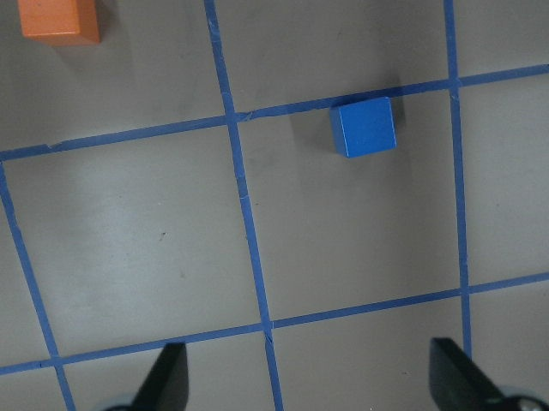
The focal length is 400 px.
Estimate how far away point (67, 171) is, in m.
0.417
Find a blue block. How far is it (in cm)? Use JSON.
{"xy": [363, 126], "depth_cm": 37.7}
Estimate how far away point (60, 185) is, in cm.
41.9
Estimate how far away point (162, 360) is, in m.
0.130
